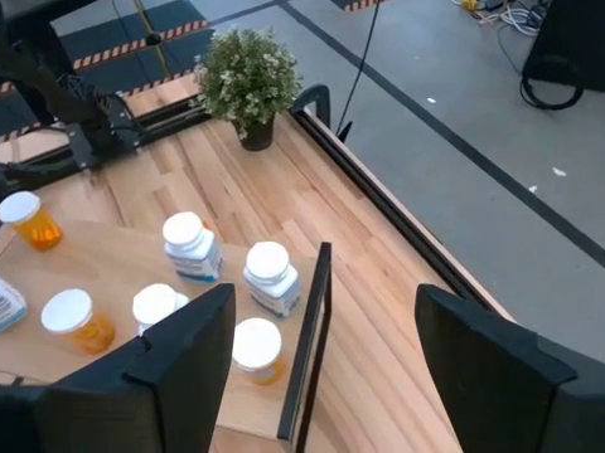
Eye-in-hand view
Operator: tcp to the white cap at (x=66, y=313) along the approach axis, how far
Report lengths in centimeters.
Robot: ~22.9 centimeters.
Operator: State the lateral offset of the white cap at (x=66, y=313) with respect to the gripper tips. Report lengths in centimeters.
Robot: 22.0 centimeters left.
